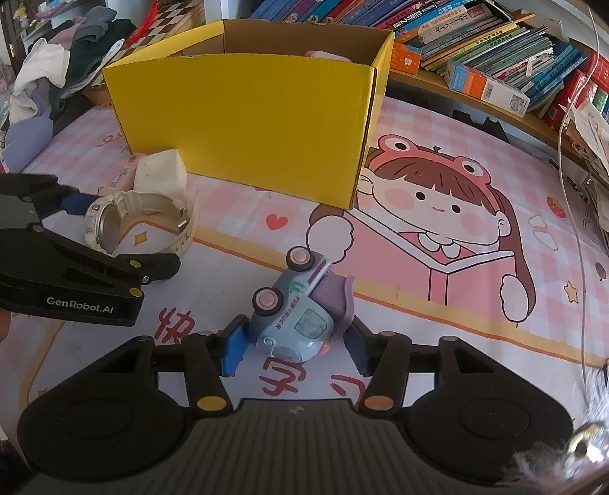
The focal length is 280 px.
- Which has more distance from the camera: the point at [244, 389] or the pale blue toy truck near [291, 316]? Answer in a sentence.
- When the pale blue toy truck near [291, 316] and the point at [244, 389] are compared by camera distance, the farther is the point at [244, 389].
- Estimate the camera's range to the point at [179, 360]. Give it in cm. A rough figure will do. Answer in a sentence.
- The distance from the camera to the point at [179, 360] is 8 cm.
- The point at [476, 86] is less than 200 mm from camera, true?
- No.
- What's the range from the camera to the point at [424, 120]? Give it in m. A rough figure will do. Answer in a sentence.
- The camera sees the point at [424, 120] at a depth of 0.33 m.
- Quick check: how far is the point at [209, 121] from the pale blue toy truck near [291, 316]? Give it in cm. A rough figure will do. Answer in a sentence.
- Taking depth into account, the point at [209, 121] and the pale blue toy truck near [291, 316] are 16 cm apart.
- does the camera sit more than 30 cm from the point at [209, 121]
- No.
